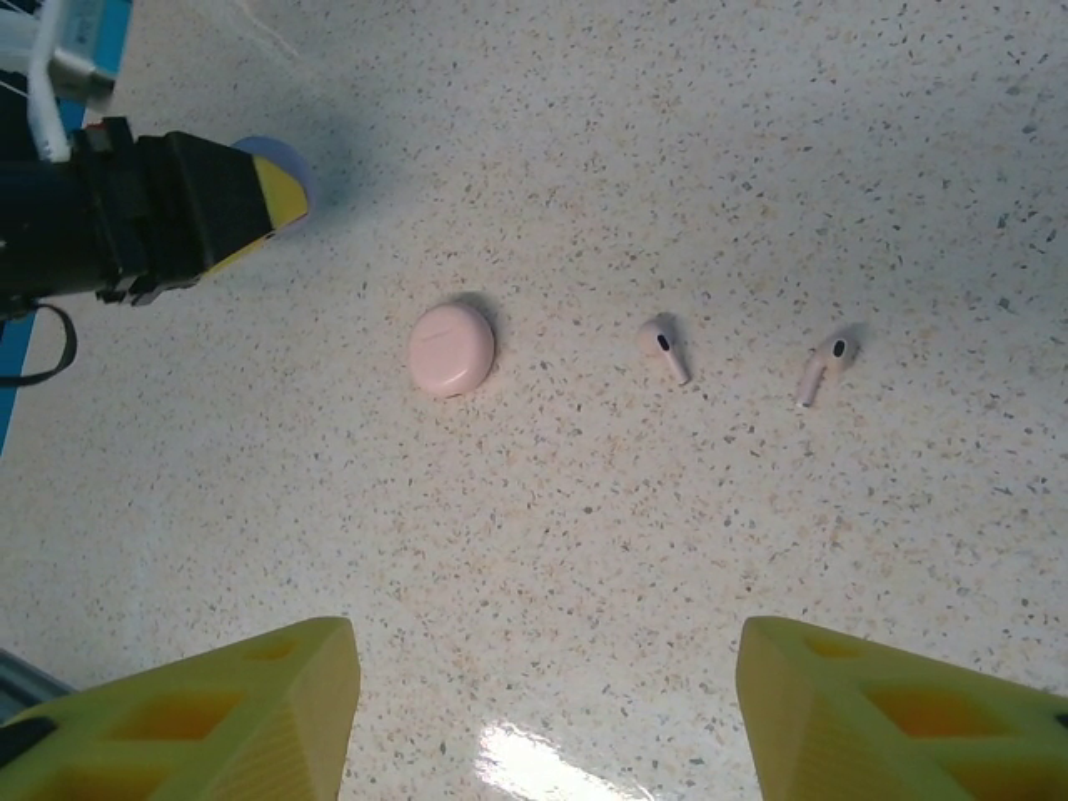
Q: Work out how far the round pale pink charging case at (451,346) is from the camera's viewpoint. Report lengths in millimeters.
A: around 327 millimeters
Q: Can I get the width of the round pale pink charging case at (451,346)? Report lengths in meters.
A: around 0.045 meters
